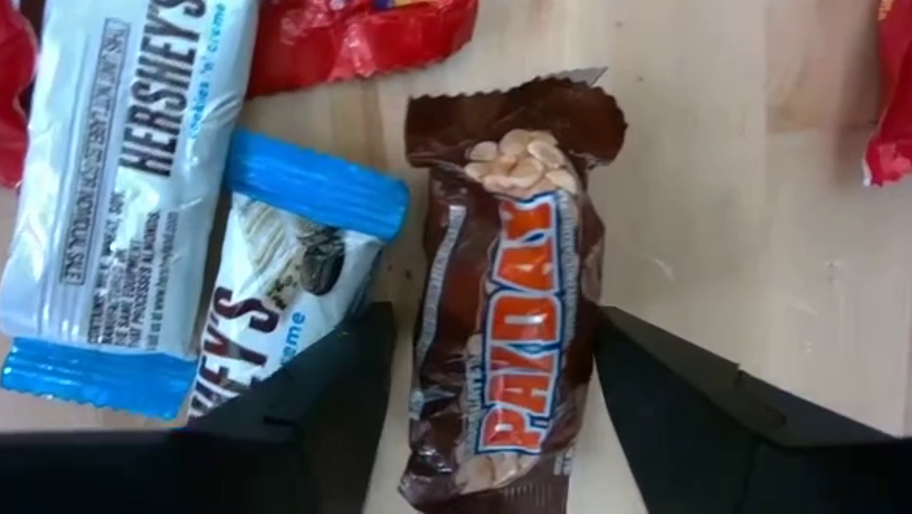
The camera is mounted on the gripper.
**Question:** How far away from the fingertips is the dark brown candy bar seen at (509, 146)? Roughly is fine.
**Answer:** 43 millimeters

